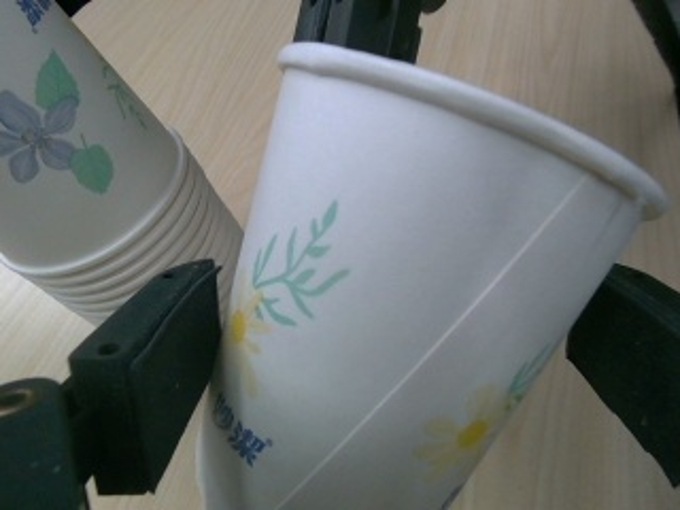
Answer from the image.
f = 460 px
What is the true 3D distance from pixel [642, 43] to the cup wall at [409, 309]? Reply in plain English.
Estimated: 0.335 metres.
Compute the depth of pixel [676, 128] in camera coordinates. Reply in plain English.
It's roughly 0.249 metres from the lens.
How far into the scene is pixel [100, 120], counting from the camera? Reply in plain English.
0.132 metres, roughly.
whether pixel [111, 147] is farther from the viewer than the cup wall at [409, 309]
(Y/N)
Y
